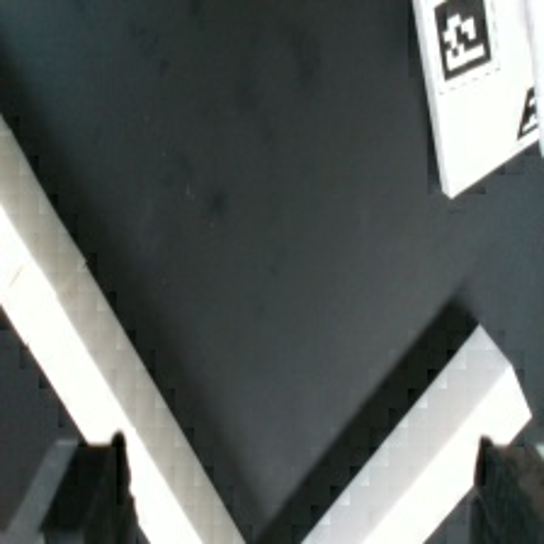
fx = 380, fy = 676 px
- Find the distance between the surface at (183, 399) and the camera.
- 21.5 centimetres
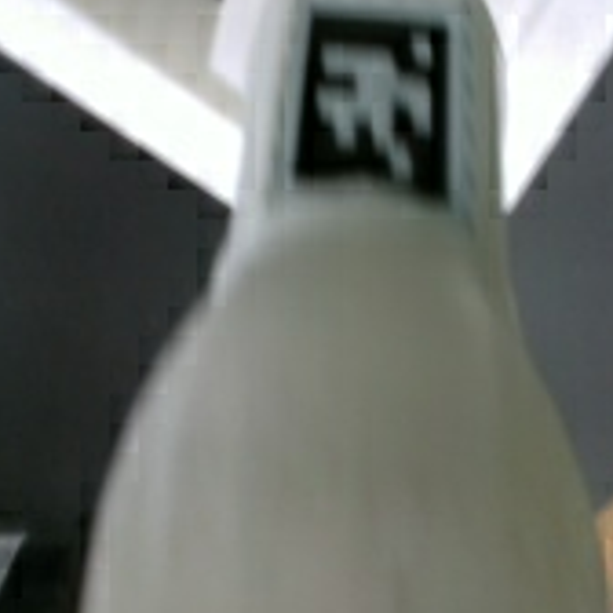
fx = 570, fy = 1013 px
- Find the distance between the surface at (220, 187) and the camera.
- 18.7 centimetres
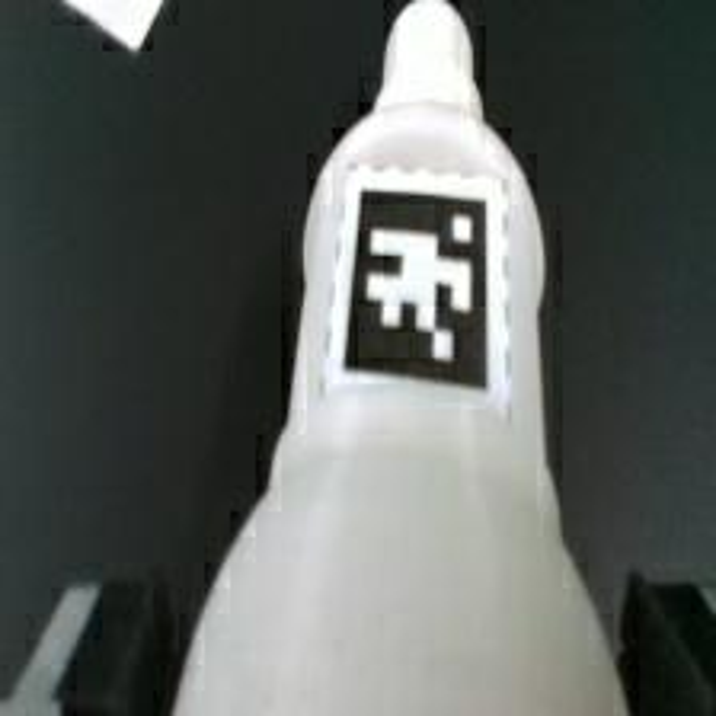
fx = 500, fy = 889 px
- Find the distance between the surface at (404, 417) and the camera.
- 6.4 centimetres
